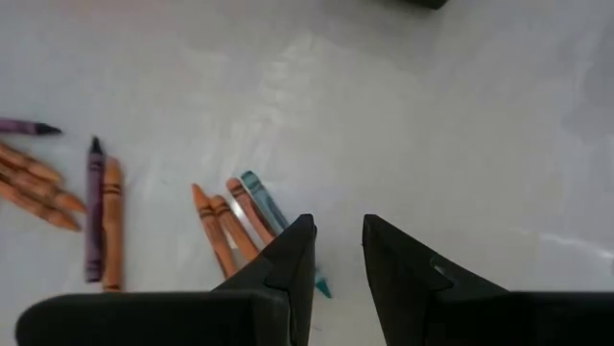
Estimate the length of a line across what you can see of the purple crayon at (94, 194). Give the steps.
True size ≈ 9.1 cm
Edge pixels: (94, 282), (95, 137)
Size in pixels = √((95 − 94)² + (282 − 137)²) = 145 px
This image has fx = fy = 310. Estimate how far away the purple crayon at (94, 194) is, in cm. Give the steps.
Depth = focal length × true size / size in pixels = 310 × 9.1 / 145 = 19.5 cm
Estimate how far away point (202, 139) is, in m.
0.207
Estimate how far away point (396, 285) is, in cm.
7.5
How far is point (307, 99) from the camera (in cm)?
21.6
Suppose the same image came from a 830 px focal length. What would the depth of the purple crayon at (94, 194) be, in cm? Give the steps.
Depth = focal length × true size / size in pixels = 830 × 9.1 / 145 = 52.1 cm
